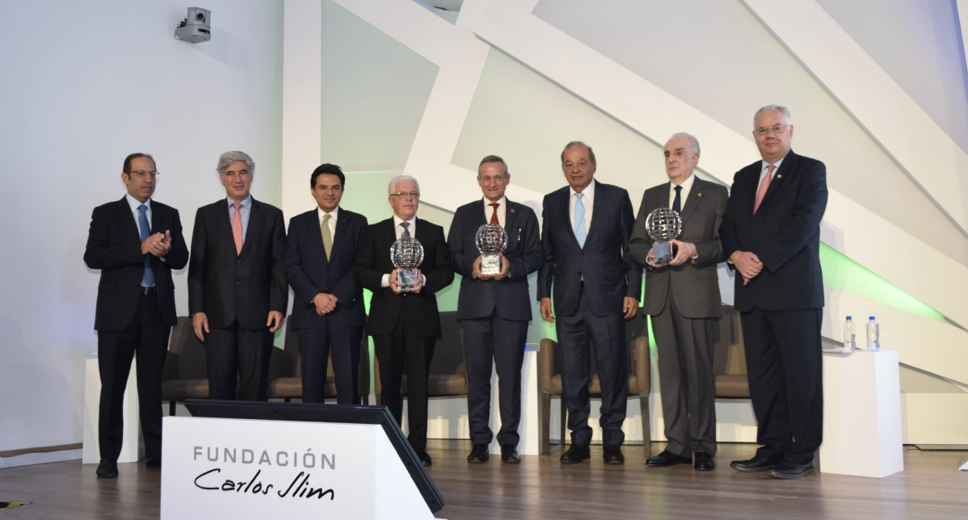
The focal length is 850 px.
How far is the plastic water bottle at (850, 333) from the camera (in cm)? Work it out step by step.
Edge pixels: (848, 315), (850, 351)
Real span ≈ 18.9 cm
Span in pixels = sqrt((850 - 848)^2 + (351 - 315)^2) = 36 px
Distance = focal length * real span / span in pixels = 850 * 18.9 / 36 = 446.2 cm
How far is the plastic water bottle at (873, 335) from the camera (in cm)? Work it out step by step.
Edge pixels: (872, 315), (873, 350)
Real span ≈ 18.1 cm
Span in pixels = sqrt((873 - 872)^2 + (350 - 315)^2) = 35 px
Distance = focal length * real span / span in pixels = 850 * 18.1 / 35 = 439.6 cm
